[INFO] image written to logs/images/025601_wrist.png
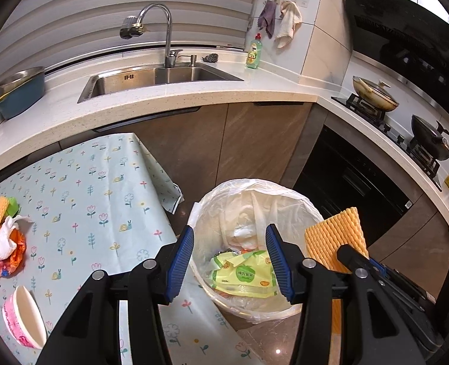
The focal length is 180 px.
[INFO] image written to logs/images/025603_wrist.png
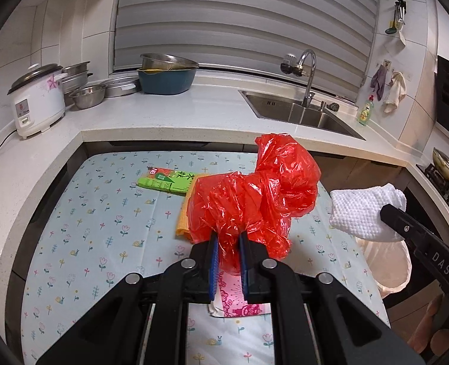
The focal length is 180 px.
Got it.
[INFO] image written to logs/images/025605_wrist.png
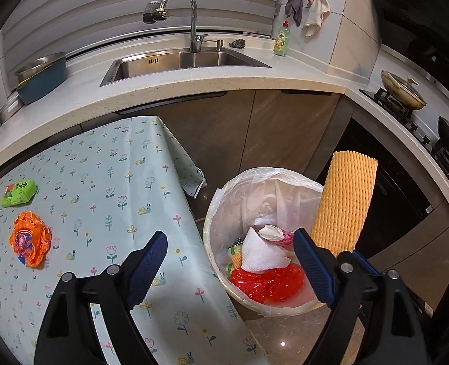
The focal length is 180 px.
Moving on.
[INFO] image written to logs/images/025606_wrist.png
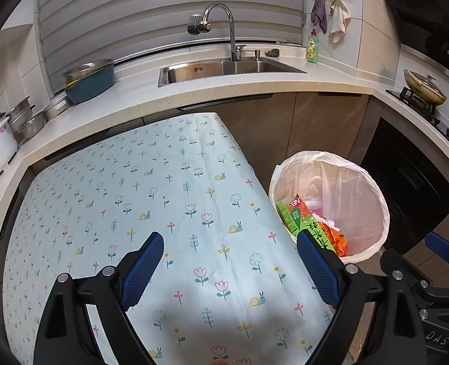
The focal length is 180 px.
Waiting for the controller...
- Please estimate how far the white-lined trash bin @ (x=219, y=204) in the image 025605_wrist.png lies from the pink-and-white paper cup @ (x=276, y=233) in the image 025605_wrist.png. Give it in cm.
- 17.5 cm
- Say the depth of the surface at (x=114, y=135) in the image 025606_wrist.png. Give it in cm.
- 45.7 cm
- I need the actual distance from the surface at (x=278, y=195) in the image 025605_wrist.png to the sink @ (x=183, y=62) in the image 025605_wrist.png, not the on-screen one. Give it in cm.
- 77.4 cm
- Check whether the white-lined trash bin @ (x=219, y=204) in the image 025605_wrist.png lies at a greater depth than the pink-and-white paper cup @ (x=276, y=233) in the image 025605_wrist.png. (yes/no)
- No
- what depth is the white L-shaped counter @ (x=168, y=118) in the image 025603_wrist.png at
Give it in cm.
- 49.8 cm
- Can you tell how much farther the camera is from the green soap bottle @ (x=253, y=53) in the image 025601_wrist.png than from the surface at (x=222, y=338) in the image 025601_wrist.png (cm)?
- 68.6 cm
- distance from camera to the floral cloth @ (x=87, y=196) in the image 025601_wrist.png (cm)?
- 24.3 cm
